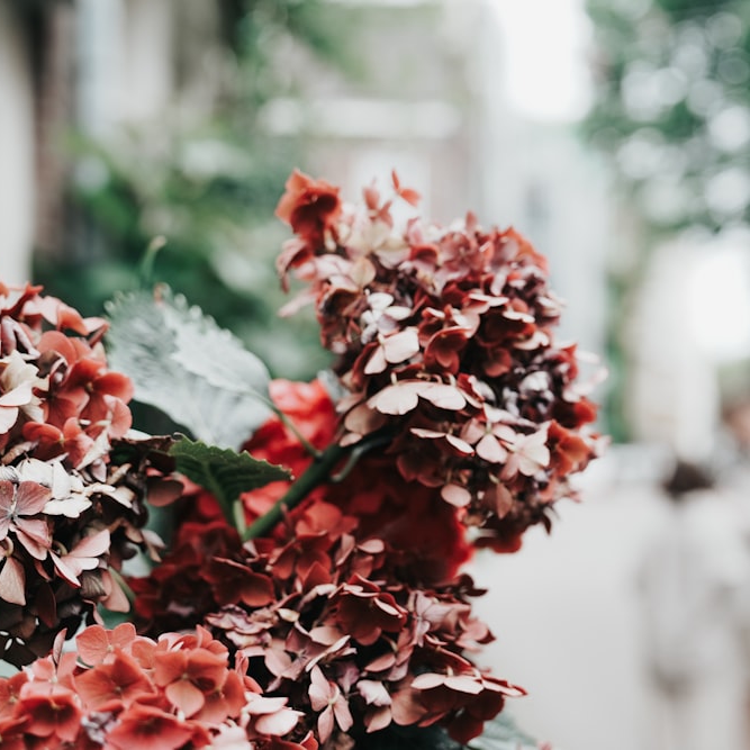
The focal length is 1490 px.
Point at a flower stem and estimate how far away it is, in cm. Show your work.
Pixel: (317, 478)
Opposite edges: (242, 536), (386, 427)
Size in pixels = √((386 − 242)² + (536 − 427)²) = 181 px
Actual size ≈ 7.4 cm
Distance = focal length × actual size / size in pixels = 1490 × 7.4 / 181 = 60.9 cm
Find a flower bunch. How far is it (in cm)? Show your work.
Pixel: (445, 351)
Opposite edges: (297, 172), (553, 499)
Size in pixels = √((553 − 297)² + (499 − 172)²) = 415 px
Actual size ≈ 16.0 cm
Distance = focal length × actual size / size in pixels = 1490 × 16.0 / 415 = 57.4 cm
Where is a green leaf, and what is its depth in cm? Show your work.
Pixel: (188, 367)
Opposite edges: (111, 301), (259, 426)
Size in pixels = √((259 − 111)² + (426 − 301)²) = 194 px
Actual size ≈ 8.1 cm
Distance = focal length × actual size / size in pixels = 1490 × 8.1 / 194 = 62.2 cm
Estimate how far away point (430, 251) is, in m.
0.584
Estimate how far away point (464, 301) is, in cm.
56.4
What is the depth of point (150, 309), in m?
0.631
